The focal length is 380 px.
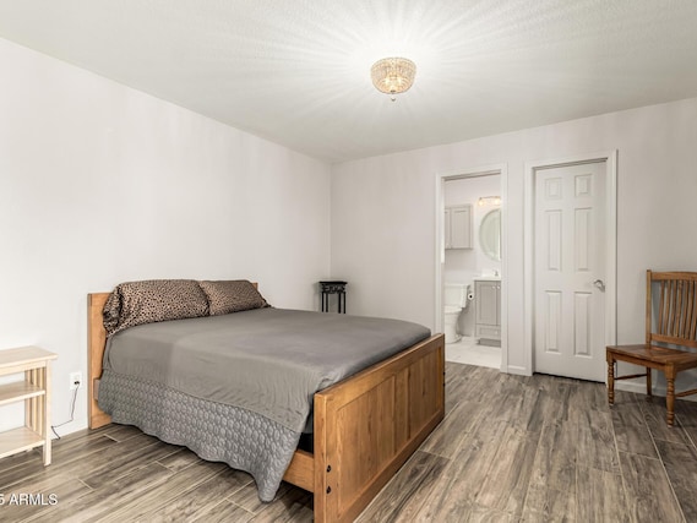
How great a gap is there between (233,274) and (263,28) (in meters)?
2.24

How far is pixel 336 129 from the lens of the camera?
3.73 m

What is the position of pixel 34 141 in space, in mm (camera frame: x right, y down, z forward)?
(-1959, -751, 2450)

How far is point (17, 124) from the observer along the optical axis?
2.38 metres

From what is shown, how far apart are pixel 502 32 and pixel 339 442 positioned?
231 centimetres

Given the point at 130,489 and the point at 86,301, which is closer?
the point at 130,489

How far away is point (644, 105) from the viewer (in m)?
3.11

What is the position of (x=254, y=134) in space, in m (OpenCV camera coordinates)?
(-0.96, -1.30, 3.92)

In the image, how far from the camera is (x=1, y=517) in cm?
174

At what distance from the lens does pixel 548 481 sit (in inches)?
74.9

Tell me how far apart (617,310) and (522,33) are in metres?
2.48

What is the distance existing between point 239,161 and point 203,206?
2.13 ft

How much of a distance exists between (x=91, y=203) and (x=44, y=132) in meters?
0.49

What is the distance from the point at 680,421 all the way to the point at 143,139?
4441 mm

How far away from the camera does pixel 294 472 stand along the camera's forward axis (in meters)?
1.68

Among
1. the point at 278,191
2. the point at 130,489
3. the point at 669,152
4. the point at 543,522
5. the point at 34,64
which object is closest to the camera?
the point at 543,522

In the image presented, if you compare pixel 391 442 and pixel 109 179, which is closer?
pixel 391 442

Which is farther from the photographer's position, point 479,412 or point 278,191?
point 278,191

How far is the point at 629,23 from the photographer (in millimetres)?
2015

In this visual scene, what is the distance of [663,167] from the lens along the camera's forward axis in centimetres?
306

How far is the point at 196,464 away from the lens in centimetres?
213

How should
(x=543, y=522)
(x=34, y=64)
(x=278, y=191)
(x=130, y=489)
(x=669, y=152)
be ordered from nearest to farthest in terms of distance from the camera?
(x=543, y=522) < (x=130, y=489) < (x=34, y=64) < (x=669, y=152) < (x=278, y=191)

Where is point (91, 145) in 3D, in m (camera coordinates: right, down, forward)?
(-1.79, -0.81, 2.71)
